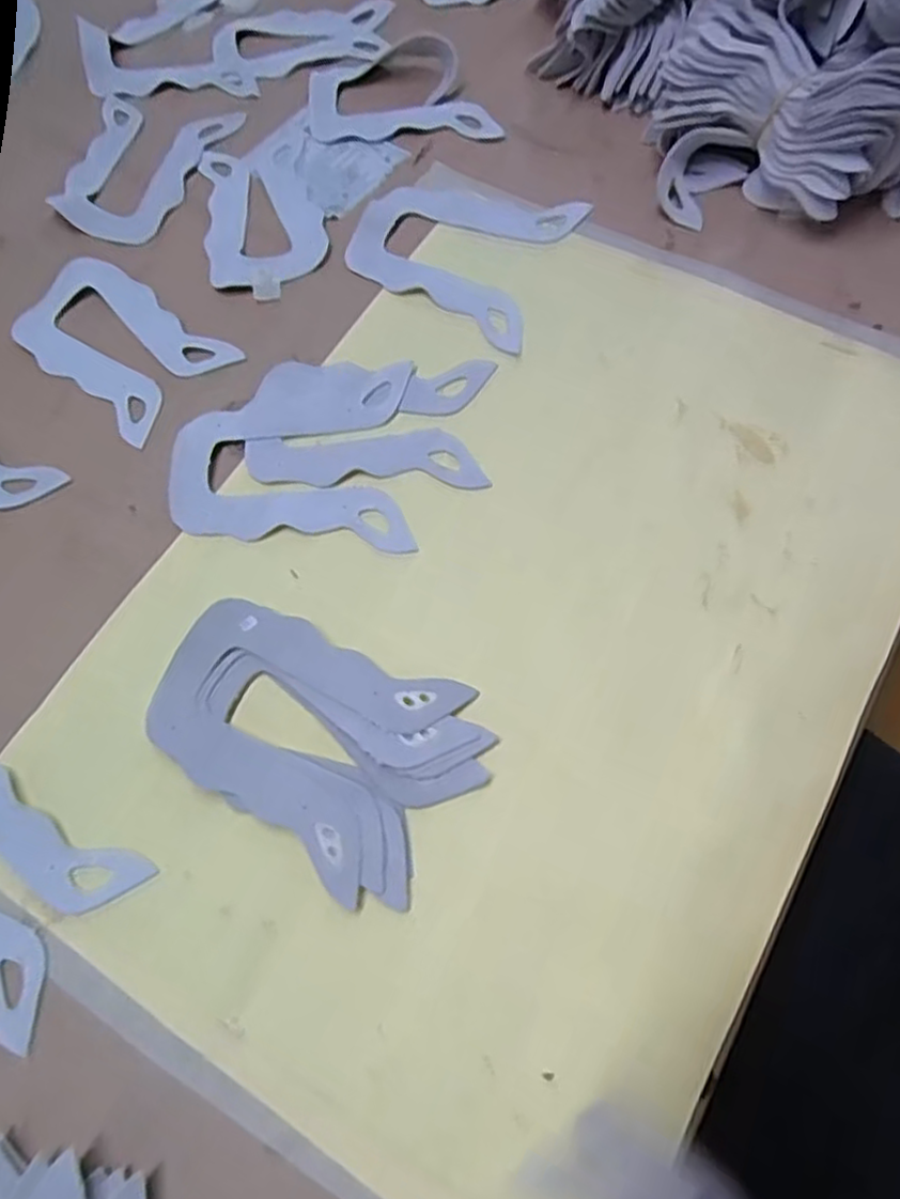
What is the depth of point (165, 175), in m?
0.465
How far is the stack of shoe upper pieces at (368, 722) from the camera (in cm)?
32.0
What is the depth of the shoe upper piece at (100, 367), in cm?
41.2
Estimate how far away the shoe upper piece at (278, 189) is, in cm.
44.9
